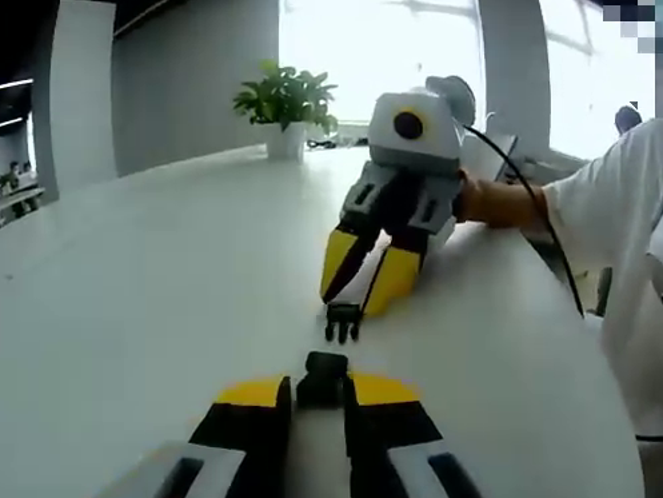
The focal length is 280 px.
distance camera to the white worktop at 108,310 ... 6.1 inches.
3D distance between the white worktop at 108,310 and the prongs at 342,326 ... 6.6 inches.
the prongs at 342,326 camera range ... 6.2 inches.
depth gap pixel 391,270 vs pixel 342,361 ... 2.0 inches.
